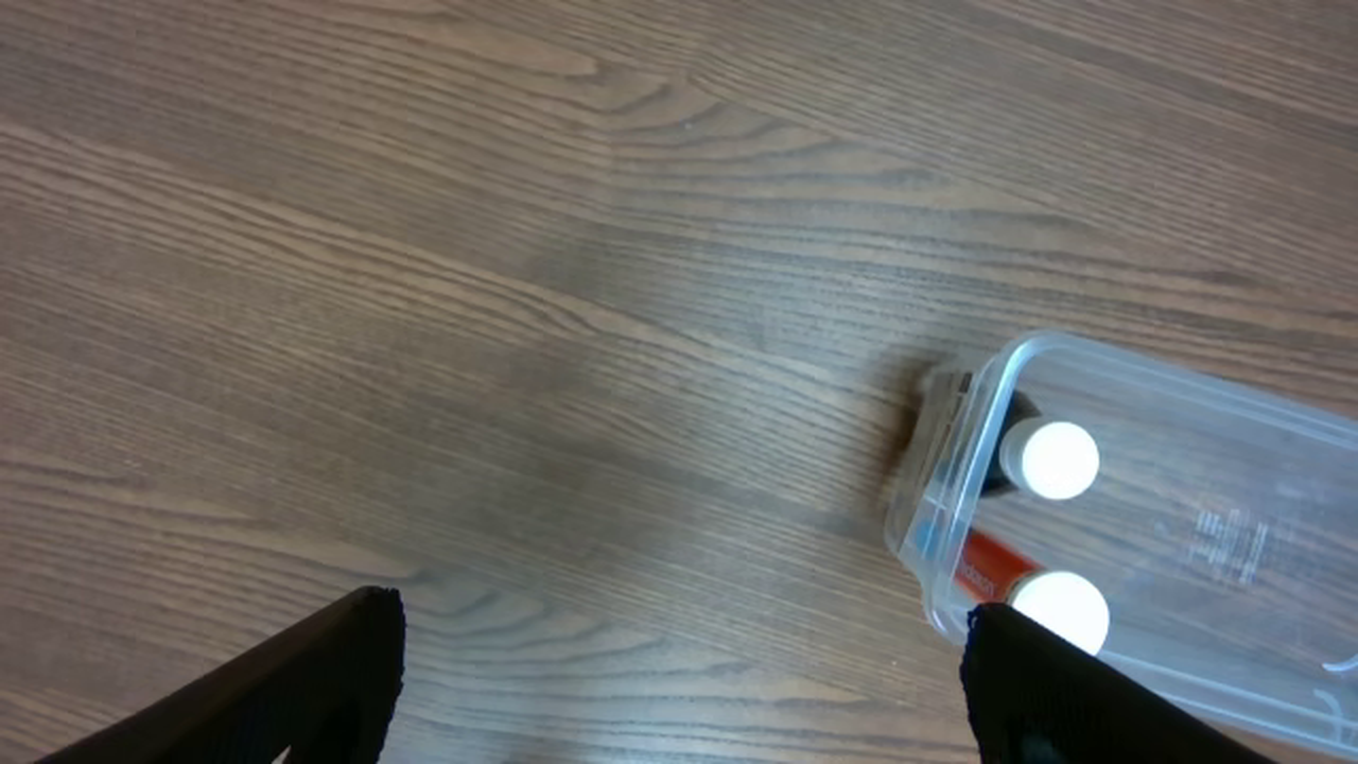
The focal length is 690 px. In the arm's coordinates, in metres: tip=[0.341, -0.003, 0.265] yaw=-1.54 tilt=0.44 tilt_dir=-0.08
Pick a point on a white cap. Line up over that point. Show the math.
White cap: at (1049, 448)
Where the gripper would land: (653, 436)
Offset right in the image: about 0.147 m
Offset up in the image: about 0.006 m
Image right, in the arm's axes = (cos(yaw), sin(yaw)) = (cos(-1.54), sin(-1.54)) = (0.031, -1.000)
Image up, in the arm's axes = (-sin(yaw), cos(yaw)) = (1.000, 0.031)
Move = offset right * image right + offset up * image up = 0.147 * (0.031, -1.000) + 0.006 * (1.000, 0.031) = (0.011, -0.147) m
Goal = tip + move = (0.341, -0.003) + (0.011, -0.147) = (0.352, -0.150) m
Length of the move = sqrt(0.011^2 + (-0.147)^2) = 0.147 m
Lined up to begin with (within 0.02 m)? 0.147 >= 0.02, so no
